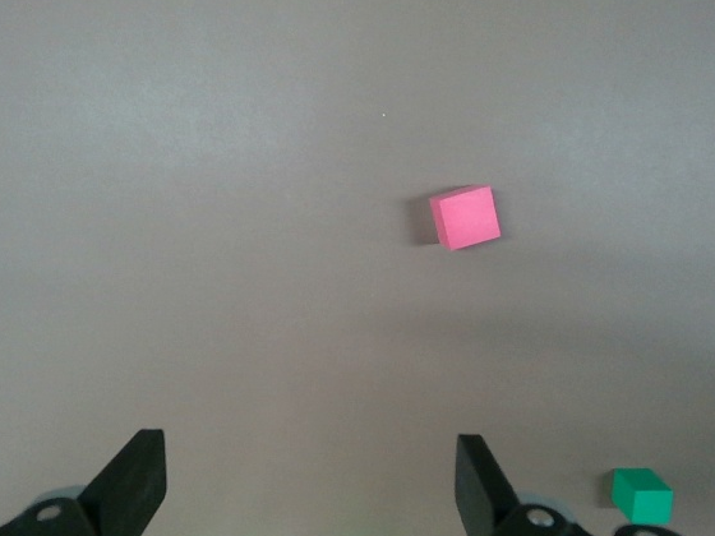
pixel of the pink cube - [464, 217]
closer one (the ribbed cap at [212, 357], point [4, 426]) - Can't see any ribbed cap.
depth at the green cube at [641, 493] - 64.1 cm.
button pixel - Not in this picture.
